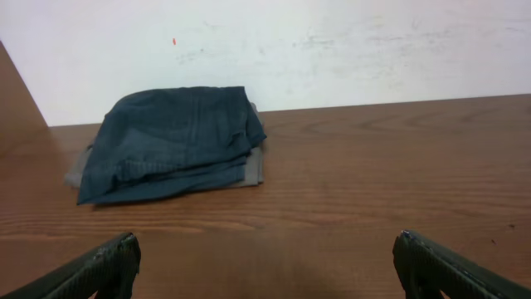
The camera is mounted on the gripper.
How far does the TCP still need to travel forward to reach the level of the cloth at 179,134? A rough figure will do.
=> Still 33 cm.
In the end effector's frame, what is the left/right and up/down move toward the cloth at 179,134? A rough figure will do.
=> You'd move 14 cm left and 9 cm down.
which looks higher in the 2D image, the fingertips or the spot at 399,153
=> The spot at 399,153 is higher in the 2D image.
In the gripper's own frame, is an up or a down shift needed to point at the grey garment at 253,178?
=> Move down.
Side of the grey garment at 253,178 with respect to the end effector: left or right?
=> My answer: left.
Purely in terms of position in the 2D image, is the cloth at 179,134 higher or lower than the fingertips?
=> In the 2D image, the cloth at 179,134 appears higher than the fingertips.
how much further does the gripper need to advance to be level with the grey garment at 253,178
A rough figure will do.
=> 26 cm forward.
